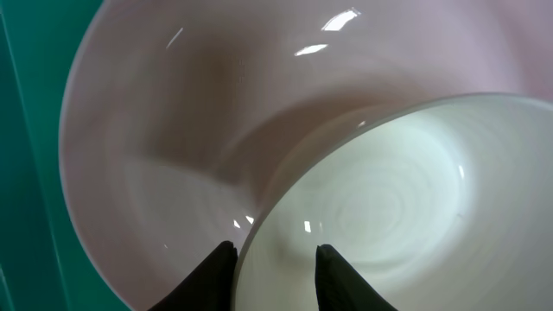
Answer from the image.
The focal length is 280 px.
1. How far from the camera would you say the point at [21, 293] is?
Estimated at 12.0 centimetres.
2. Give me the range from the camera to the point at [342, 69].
About 10.6 centimetres from the camera.
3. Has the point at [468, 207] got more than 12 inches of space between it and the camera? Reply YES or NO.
NO
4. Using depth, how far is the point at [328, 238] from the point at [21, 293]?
~13.6 centimetres
